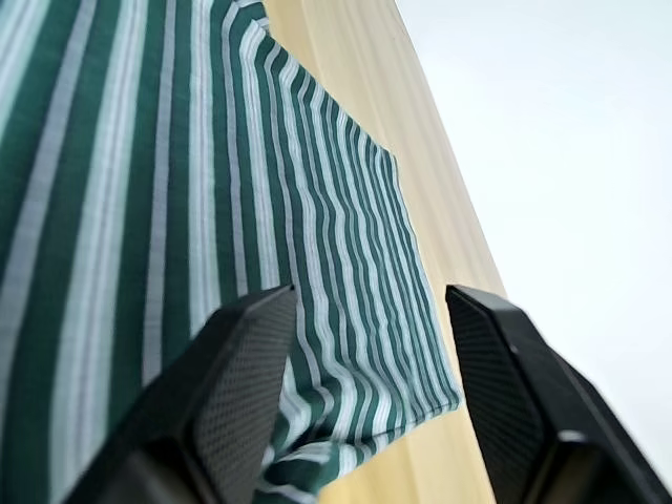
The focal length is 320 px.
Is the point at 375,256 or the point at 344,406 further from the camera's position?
the point at 375,256

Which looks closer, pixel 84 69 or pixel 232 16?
pixel 84 69

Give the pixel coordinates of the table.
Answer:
(421,135)

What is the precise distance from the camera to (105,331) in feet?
0.333

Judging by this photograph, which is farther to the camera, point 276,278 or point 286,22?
point 286,22

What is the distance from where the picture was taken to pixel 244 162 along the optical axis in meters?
0.176

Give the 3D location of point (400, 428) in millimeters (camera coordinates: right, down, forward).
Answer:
(42, 106, 210)

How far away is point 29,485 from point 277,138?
201mm

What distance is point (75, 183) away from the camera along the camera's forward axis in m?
0.108

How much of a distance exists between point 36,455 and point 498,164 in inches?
27.79

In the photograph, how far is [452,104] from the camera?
664 mm

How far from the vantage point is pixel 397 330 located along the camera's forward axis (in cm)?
26.3

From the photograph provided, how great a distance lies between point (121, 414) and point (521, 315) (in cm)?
11.5

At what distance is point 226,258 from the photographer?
0.461 ft

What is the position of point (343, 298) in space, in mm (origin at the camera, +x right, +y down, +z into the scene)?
(5, 21, 213)

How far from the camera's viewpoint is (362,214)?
284 millimetres

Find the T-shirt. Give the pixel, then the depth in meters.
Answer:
(158,211), 0.123 meters

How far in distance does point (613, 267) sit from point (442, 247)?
316mm

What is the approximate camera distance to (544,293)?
0.574 meters
